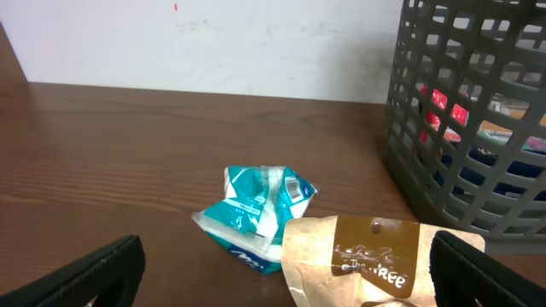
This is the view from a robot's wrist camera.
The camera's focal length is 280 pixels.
Q1. If a detector's box for the brown packet at (x=355, y=259) landed squarely on the snack packet at (x=270, y=194), is the box displaced to the left or right of where it belongs?
A1. left

Q2. Which way in the image would the snack packet at (x=270, y=194) need to slide to cover the brown packet at (x=355, y=259), right or left?
A2. right

